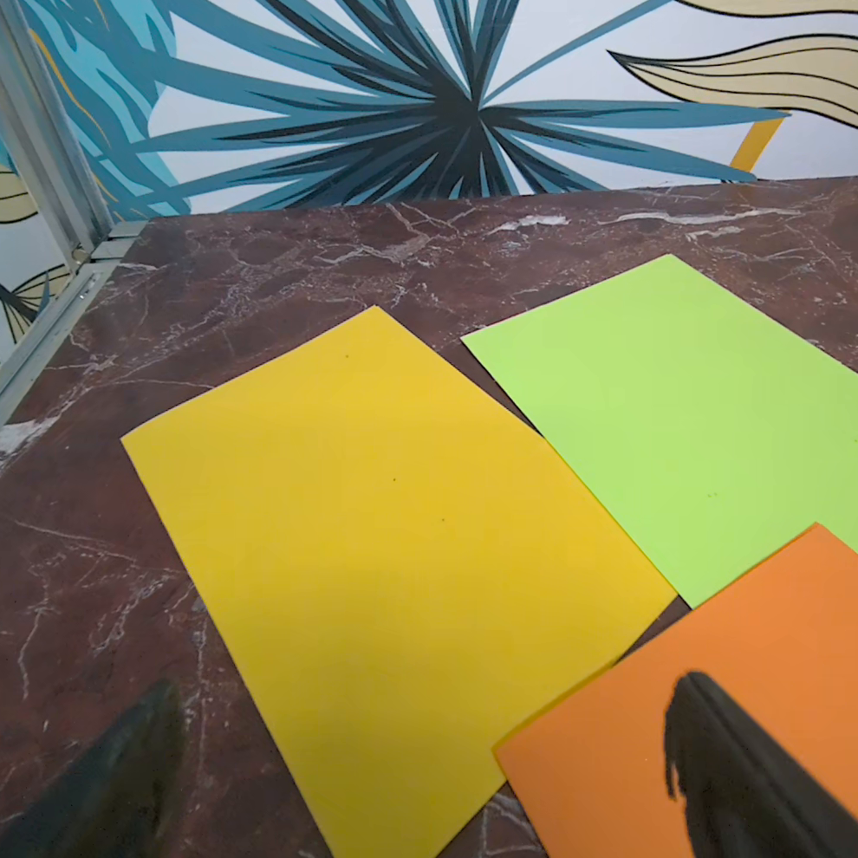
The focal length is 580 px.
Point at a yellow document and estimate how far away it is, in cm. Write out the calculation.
Location: (420, 580)
Edges: (241, 672), (590, 493)
Apparent size = √((590 - 241)² + (672 - 493)²) = 392 px
Actual size ≈ 14.5 cm
Distance = focal length × actual size / apparent size = 580 × 14.5 / 392 = 21.5 cm
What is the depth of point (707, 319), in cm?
31.4
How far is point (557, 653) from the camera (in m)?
0.20
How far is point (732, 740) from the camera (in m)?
0.08
